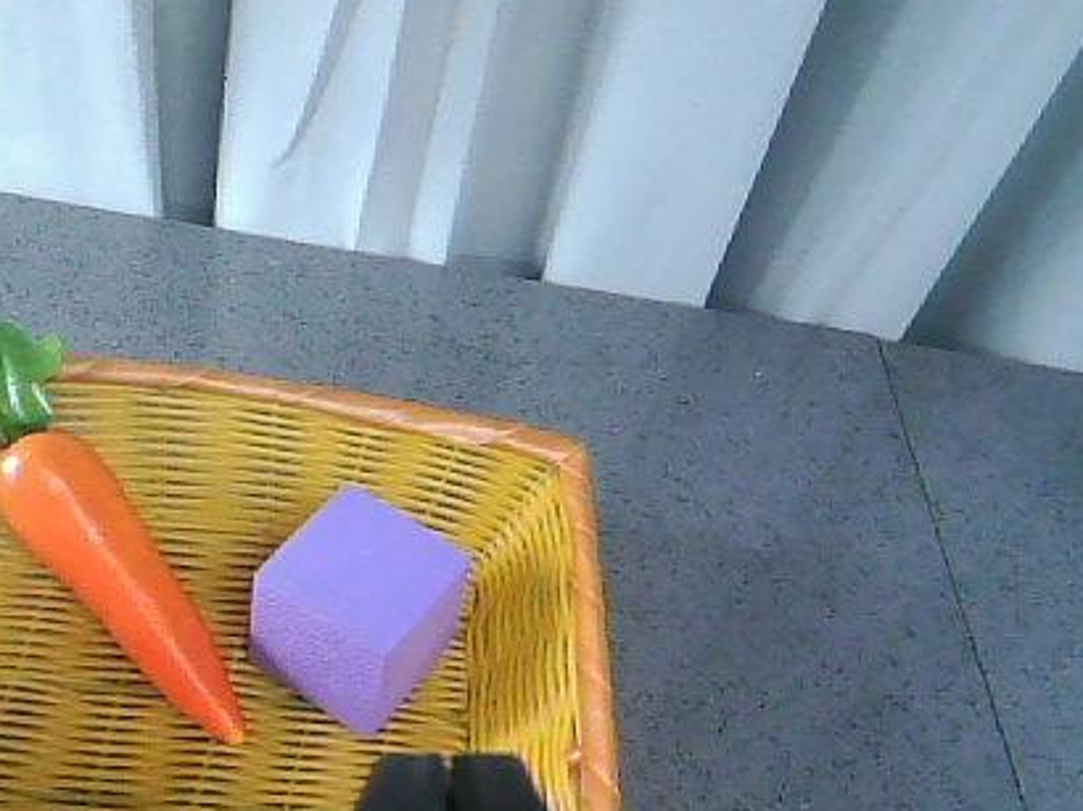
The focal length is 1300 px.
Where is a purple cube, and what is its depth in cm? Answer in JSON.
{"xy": [357, 595], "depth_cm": 47.5}
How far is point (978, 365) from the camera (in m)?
0.759
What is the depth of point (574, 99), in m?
0.661
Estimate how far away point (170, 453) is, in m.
0.537
